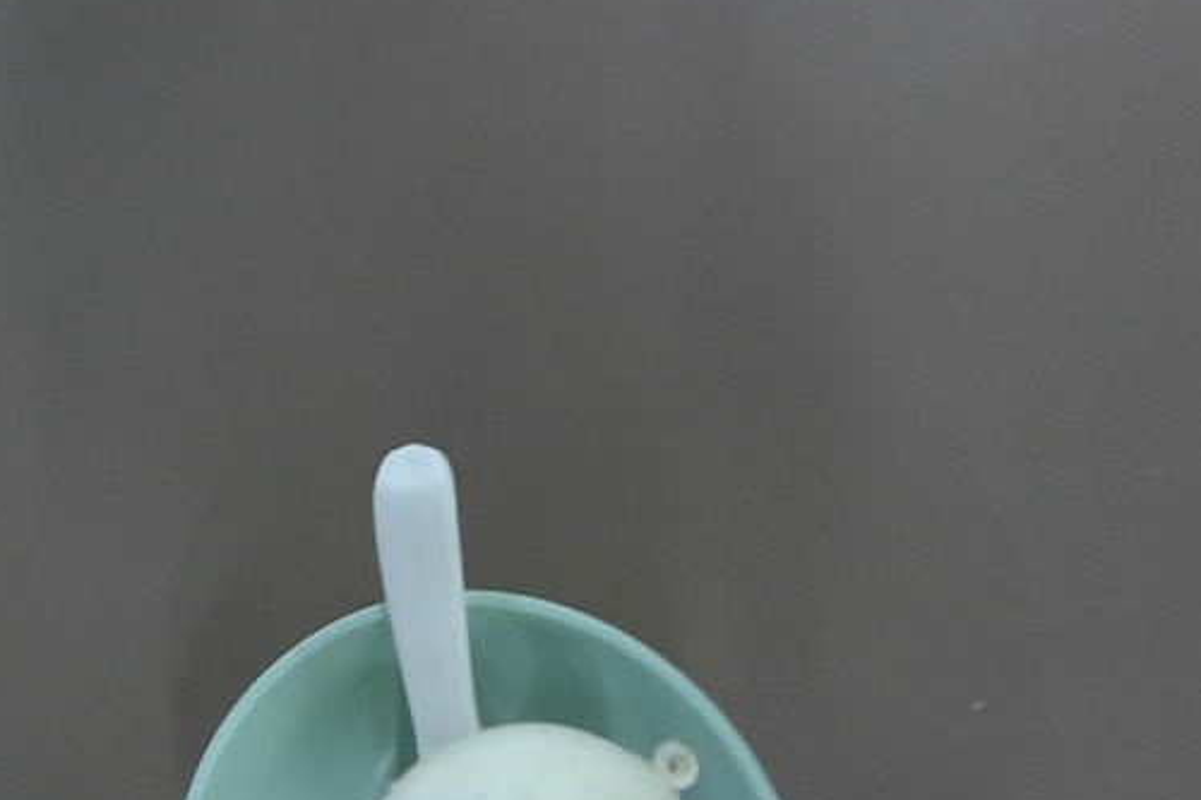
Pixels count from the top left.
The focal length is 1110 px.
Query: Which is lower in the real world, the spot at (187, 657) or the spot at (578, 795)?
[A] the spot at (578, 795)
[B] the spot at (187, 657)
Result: B
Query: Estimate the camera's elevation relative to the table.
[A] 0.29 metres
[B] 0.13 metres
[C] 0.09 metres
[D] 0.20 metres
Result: A
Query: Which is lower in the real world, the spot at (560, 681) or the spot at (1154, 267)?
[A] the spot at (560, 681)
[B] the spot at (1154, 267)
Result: B
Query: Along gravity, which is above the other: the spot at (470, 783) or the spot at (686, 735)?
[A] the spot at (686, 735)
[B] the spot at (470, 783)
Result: B
